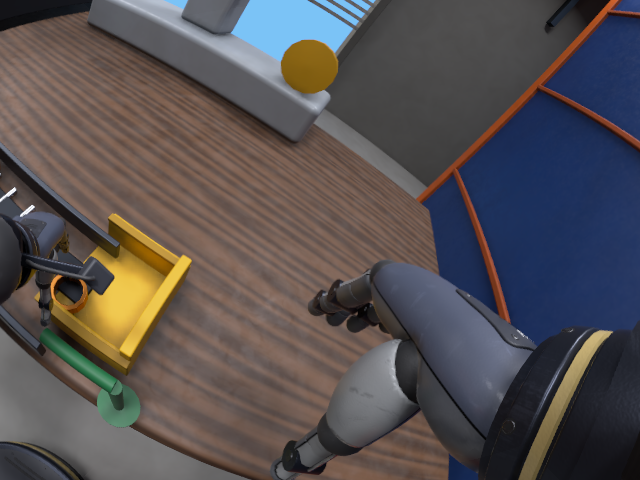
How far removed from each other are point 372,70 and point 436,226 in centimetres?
268.1

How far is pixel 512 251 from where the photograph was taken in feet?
4.315

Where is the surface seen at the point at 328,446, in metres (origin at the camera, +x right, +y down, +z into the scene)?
(0.003, 0.082, 0.102)

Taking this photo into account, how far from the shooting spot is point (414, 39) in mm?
3232

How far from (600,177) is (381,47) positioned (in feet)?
11.046

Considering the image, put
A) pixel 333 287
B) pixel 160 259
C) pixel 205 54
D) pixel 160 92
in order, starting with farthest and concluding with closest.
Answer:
pixel 205 54 > pixel 160 92 > pixel 160 259 > pixel 333 287

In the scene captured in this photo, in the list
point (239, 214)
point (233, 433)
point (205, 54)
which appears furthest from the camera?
point (205, 54)

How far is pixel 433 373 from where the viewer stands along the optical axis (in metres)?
0.076

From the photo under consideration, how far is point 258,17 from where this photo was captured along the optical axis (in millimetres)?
3646

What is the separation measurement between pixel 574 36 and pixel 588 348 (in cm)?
513.4

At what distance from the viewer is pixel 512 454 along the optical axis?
0.141 ft

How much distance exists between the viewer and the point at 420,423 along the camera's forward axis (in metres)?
0.641

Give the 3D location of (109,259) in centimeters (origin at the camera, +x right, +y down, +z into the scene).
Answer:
(-38.6, 3.6, 46.2)

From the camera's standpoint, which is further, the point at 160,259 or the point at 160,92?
the point at 160,92

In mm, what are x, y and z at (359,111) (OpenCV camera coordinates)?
(565, -1838, 4044)

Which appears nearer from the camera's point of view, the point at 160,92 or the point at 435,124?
the point at 160,92

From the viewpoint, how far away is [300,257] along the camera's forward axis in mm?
768

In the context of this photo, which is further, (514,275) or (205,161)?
(514,275)

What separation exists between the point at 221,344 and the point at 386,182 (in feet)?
3.652

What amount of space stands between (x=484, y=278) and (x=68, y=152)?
1744mm

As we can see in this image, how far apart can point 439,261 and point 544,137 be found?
1.069m

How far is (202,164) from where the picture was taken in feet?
2.505

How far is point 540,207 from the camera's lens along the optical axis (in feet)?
4.144
